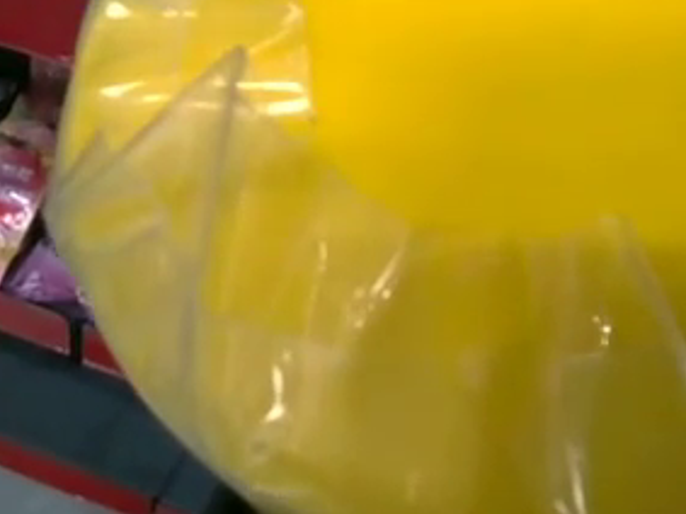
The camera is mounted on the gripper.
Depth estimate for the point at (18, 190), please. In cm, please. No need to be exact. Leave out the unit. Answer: 88
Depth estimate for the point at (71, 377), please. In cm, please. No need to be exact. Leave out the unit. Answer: 122
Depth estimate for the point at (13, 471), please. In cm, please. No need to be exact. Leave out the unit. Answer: 126
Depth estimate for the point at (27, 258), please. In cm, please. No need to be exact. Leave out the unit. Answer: 87
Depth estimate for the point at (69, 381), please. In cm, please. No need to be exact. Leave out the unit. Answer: 122
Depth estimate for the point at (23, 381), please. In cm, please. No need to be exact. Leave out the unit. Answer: 123
